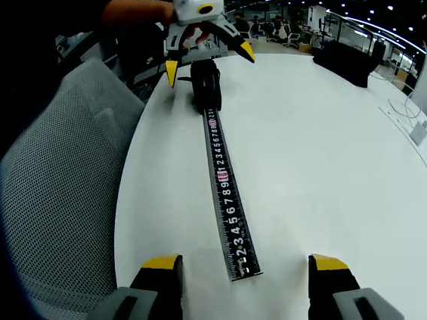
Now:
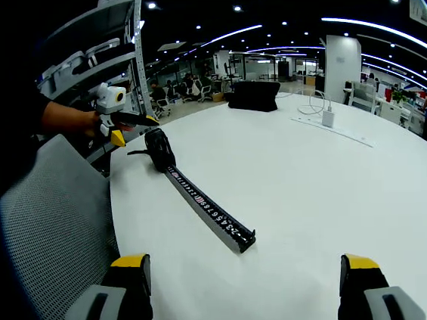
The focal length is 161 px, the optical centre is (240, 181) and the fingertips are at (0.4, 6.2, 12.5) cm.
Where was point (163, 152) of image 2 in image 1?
[208, 89]
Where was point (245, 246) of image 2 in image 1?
[243, 276]
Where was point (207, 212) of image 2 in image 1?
[221, 203]
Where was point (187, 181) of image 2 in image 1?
[222, 140]
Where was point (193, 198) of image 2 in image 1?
[216, 171]
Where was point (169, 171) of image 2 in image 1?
[208, 115]
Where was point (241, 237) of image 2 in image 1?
[243, 266]
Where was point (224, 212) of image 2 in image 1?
[242, 213]
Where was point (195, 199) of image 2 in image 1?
[217, 173]
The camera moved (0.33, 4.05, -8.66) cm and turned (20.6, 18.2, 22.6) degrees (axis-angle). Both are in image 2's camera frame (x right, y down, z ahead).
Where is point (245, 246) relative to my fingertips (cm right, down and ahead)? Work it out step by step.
Match in image 1: (243, 276)
Lens distortion: significant, but it mostly cancels in the depth
Without the rotation = (243, 276) rotated by (-20.6, -18.2, -22.6) degrees = (248, 379)
Parallax in y = 379 − 246 = 133 px
Pixels from centre = 379 − 181 = 198 px
Depth = (focal length × move down − pixels from centre × move ahead) / parallax = (161 × 4.05 − 198 × (-8.66)) / 133 = (652.05 − (-1714.68)) / 133 = 2366.73 / 133 = 17.8 cm
Right of the camera ≈ 0.6 cm
Down from the camera ≈ 7.6 cm
Offset = (right, down, depth) − fingertips = (0.6, 7.6, 17.8) − (0.4, 6.2, 12.5) = (0.2, 1.4, 5.3) cm
Between the fingers? no
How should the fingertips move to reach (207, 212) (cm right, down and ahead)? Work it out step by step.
Match in image 1: (221, 203)
Lens distortion: small
Without the rotation = (221, 203) rotated by (-20.6, -18.2, -22.6) degrees = (185, 291)
Parallax in y = 291 − 212 = 79 px
Pixels from centre = 291 − 181 = 110 px
Depth = (focal length × move down − pixels from centre × move ahead) / parallax = (161 × 4.05 − 110 × (-8.66)) / 79 = (652.05 − (-952.6)) / 79 = 1604.65 / 79 = 20.3 cm
Right of the camera ≈ -4.2 cm
Down from the camera ≈ 4.1 cm
Offset = (right, down, depth) − fingertips = (-4.2, 4.1, 20.3) − (0.4, 6.2, 12.5) = (-4.6, -2.1, 7.8) cm
Between the fingers? no
